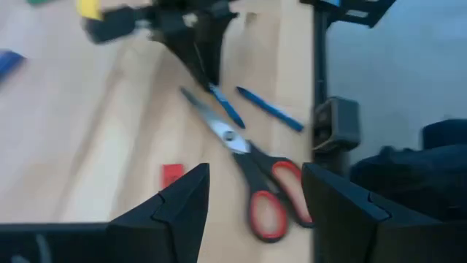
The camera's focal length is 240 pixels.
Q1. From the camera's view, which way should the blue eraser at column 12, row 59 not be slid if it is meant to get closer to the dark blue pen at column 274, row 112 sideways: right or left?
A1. Left

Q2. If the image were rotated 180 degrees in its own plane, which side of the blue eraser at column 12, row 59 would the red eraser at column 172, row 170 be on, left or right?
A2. Left

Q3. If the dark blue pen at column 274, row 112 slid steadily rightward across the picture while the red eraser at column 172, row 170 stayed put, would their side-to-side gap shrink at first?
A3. No

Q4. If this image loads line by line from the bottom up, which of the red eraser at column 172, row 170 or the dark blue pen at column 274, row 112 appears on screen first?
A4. The red eraser

